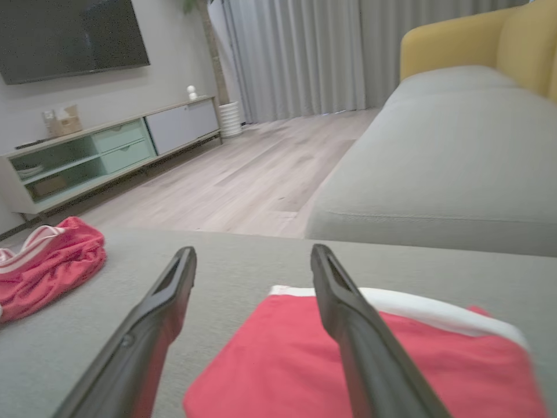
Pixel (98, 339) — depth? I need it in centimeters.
Maybe 25.6cm.
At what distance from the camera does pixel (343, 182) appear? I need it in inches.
Close to 24.0in.
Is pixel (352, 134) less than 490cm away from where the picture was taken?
Yes
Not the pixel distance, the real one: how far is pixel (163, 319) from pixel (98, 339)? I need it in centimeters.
Estimated: 25.5cm.
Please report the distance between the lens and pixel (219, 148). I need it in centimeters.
It's 298.3cm away.
